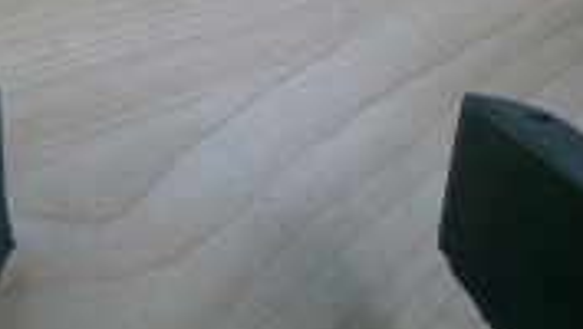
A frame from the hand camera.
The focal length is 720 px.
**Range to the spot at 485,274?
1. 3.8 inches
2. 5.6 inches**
1

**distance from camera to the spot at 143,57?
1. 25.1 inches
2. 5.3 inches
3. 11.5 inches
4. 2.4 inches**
2

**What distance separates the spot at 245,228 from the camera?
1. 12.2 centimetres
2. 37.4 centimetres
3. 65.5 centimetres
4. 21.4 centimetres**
1

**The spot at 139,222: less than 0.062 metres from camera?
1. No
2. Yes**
1

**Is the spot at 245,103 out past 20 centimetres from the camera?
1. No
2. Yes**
1

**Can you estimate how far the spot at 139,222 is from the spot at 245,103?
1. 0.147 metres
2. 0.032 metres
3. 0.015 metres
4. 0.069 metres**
2

